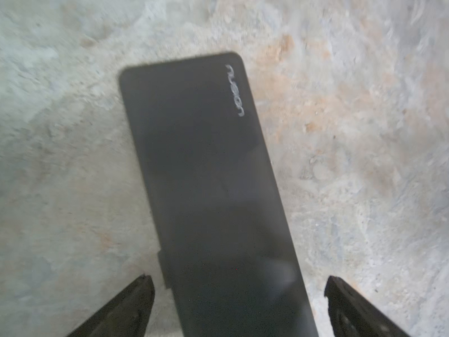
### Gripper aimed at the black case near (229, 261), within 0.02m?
yep

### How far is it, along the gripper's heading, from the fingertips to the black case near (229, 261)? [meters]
0.016m

